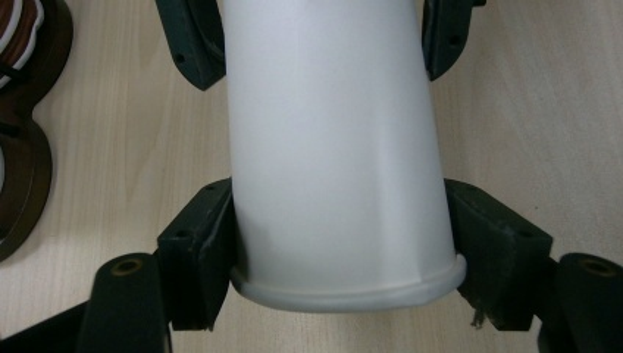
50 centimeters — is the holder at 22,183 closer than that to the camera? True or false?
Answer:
True
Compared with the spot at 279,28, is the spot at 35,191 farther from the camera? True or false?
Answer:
True
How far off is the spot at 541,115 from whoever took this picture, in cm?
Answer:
14.0 centimeters
